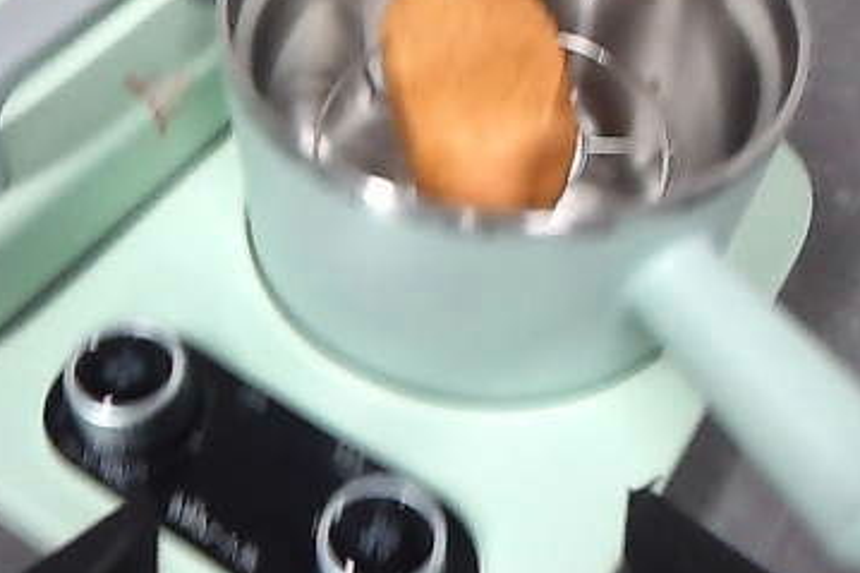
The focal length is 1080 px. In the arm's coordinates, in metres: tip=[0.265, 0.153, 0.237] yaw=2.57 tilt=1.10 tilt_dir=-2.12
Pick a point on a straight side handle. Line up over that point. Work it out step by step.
Straight side handle: pixel (786, 403)
Where the gripper would land: below the image
Offset right in the image ~ 0.086 m
Offset up in the image ~ 0.080 m
Image right, in the arm's axes = (cos(yaw), sin(yaw)) = (cos(2.57), sin(2.57)) = (-0.841, 0.541)
Image up, in the arm's axes = (-sin(yaw), cos(yaw)) = (-0.541, -0.841)
Move = offset right * image right + offset up * image up = 0.086 * (-0.841, 0.541) + 0.080 * (-0.541, -0.841) = (-0.116, -0.021) m
Goal = tip + move = (0.265, 0.153) + (-0.116, -0.021) = (0.149, 0.132) m
Length of the move = sqrt((-0.116)**2 + (-0.021)**2) = 0.118 m
Lined up before the move (within 0.02 m)? 0.118 >= 0.02, so no
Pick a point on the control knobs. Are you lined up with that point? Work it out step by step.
Control knobs: pixel (379, 538)
Where the gripper would land: below the image
Offset right in the image ~ -0.006 m
Offset up in the image ~ 0.070 m
Image right, in the arm's axes = (cos(yaw), sin(yaw)) = (cos(2.57), sin(2.57)) = (-0.841, 0.541)
Image up, in the arm's axes = (-sin(yaw), cos(yaw)) = (-0.541, -0.841)
Move = offset right * image right + offset up * image up = -0.006 * (-0.841, 0.541) + 0.070 * (-0.541, -0.841) = (-0.033, -0.062) m
Goal = tip + move = (0.265, 0.153) + (-0.033, -0.062) = (0.232, 0.091) m
Length of the move = sqrt((-0.033)**2 + (-0.062)**2) = 0.070 m
Lined up (within 0.02 m)? 0.070 >= 0.02, so no
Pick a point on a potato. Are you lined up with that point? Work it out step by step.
Potato: pixel (485, 85)
Where the gripper would land: below the image
Offset right in the image ~ 0.022 m
Offset up in the image ~ 0.163 m
Image right, in the arm's axes = (cos(yaw), sin(yaw)) = (cos(2.57), sin(2.57)) = (-0.841, 0.541)
Image up, in the arm's axes = (-sin(yaw), cos(yaw)) = (-0.541, -0.841)
Move = offset right * image right + offset up * image up = 0.022 * (-0.841, 0.541) + 0.163 * (-0.541, -0.841) = (-0.107, -0.125) m
Goal = tip + move = (0.265, 0.153) + (-0.107, -0.125) = (0.158, 0.028) m
Length of the move = sqrt((-0.107)**2 + (-0.125)**2) = 0.165 m
Lined up (within 0.02 m)? 0.165 >= 0.02, so no
